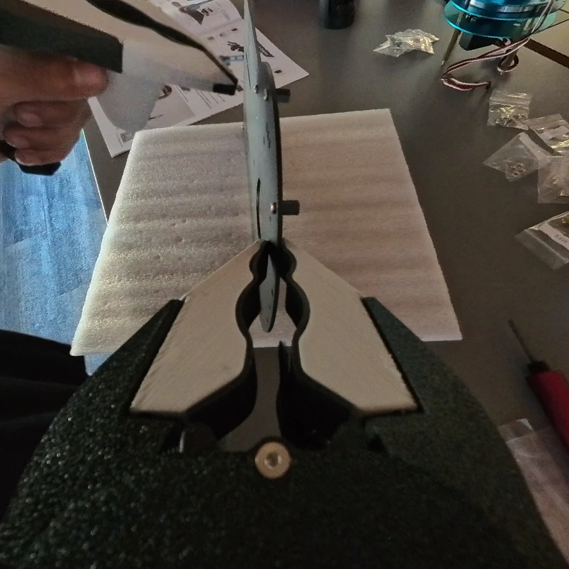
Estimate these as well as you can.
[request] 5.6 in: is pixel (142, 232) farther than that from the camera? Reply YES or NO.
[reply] YES
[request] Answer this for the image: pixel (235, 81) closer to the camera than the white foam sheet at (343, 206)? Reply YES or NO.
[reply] YES
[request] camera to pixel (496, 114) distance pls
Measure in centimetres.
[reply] 33.4 cm
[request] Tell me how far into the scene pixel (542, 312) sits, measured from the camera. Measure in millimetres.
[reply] 233 mm
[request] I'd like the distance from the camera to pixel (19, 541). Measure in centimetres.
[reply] 4.6 cm
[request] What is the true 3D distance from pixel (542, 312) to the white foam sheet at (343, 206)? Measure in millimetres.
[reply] 180 mm
